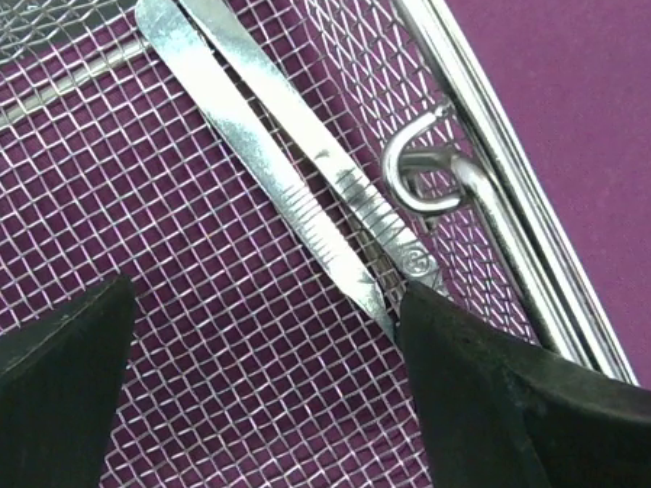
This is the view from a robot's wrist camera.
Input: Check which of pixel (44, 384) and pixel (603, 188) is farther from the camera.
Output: Pixel (603, 188).
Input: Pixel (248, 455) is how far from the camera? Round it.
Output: ~16 centimeters.
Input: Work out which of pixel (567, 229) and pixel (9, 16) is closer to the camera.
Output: Pixel (9, 16).
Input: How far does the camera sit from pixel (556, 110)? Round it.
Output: ~17 centimeters.
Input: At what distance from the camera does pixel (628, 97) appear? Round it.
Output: ~17 centimeters.
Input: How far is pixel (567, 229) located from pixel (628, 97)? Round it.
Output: ~4 centimeters.
